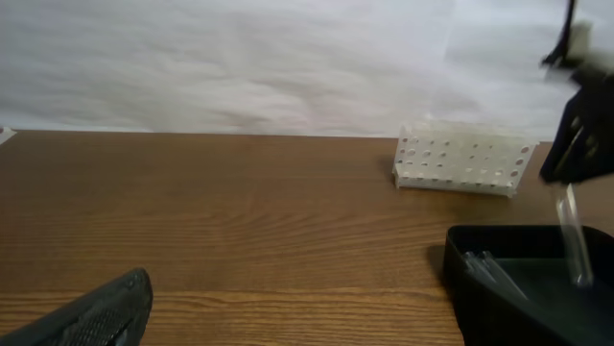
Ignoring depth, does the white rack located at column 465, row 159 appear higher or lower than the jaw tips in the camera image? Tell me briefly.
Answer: The white rack located at column 465, row 159 is higher in the camera image.
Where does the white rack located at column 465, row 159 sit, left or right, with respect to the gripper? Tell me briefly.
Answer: The answer is right.
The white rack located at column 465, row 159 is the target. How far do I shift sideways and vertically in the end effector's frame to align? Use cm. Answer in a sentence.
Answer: The gripper should go 22.2 cm to the right and 11.2 cm down.
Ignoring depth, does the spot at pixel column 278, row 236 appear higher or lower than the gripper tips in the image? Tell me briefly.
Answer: In the image, the spot at pixel column 278, row 236 appears higher than the gripper tips.
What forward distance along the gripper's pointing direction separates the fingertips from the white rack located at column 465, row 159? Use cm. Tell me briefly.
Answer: Approximately 36.5 cm.
